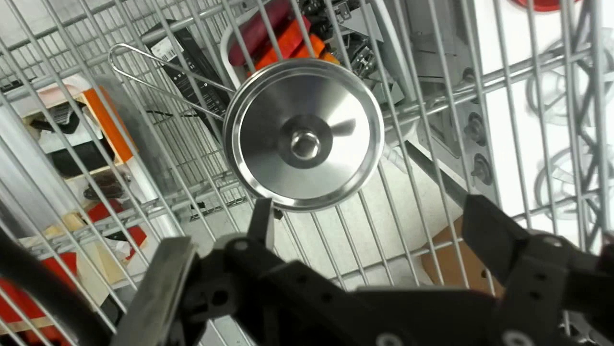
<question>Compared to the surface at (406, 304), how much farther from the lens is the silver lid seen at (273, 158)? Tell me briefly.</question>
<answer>Estimated 5.5 inches.</answer>
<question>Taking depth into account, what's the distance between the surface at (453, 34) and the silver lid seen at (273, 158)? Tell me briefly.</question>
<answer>Roughly 17.5 inches in a straight line.</answer>
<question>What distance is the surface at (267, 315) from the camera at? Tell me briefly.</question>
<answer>Somewhere near 3.8 inches.</answer>
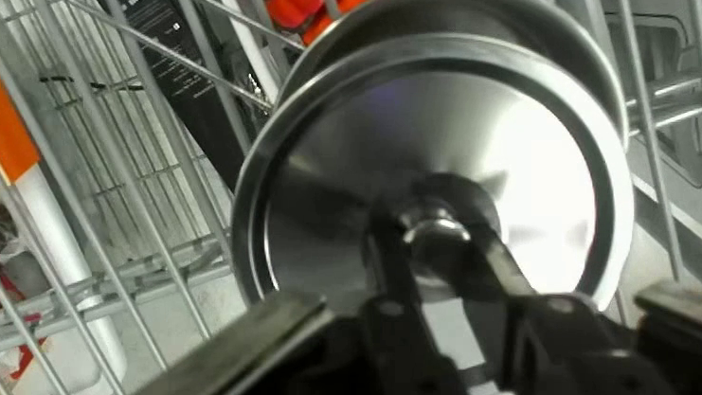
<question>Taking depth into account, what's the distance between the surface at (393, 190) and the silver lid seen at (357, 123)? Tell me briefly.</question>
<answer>Roughly 0.8 inches in a straight line.</answer>
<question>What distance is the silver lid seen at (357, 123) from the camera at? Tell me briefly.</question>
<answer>Somewhere near 7.3 inches.</answer>
